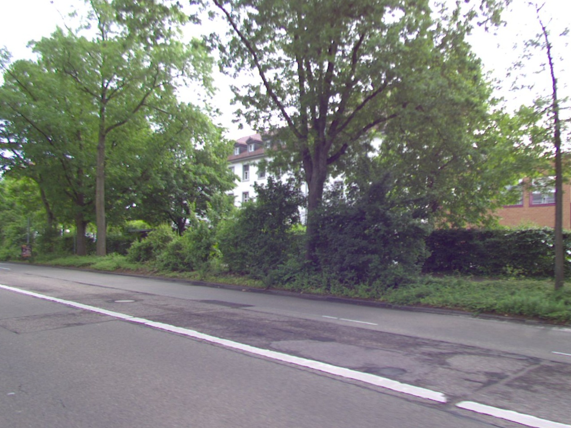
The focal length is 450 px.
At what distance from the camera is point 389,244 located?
12705 millimetres

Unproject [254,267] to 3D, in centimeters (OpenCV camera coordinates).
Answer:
(-109, 189, 1650)

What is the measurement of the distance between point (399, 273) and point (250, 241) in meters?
6.45

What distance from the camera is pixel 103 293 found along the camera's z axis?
12.4 m

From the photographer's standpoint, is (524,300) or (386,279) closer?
(524,300)

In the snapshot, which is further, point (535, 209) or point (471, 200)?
point (535, 209)

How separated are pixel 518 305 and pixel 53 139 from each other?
27601 mm

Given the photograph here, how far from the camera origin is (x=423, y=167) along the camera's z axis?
23.2 meters

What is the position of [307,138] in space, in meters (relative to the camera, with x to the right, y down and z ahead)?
(0.77, -2.49, 15.26)

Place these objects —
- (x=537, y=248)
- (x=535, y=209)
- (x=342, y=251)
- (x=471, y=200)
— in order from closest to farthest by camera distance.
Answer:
1. (x=342, y=251)
2. (x=537, y=248)
3. (x=471, y=200)
4. (x=535, y=209)

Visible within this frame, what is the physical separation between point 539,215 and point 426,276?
2267cm

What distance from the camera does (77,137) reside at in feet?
113

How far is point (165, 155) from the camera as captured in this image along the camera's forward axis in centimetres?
3335

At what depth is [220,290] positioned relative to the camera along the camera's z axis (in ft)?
47.0

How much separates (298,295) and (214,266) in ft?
26.1

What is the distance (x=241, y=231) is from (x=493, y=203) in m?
11.7

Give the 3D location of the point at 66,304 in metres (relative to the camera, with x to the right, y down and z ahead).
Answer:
(-4.53, 1.86, 9.83)

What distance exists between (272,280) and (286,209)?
2.55 meters

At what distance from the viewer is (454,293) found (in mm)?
10718

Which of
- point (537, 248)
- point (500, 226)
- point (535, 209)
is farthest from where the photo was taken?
point (535, 209)

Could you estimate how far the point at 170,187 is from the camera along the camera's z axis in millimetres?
37932

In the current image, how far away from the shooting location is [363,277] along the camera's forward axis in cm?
1330

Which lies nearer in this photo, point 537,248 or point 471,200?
point 537,248
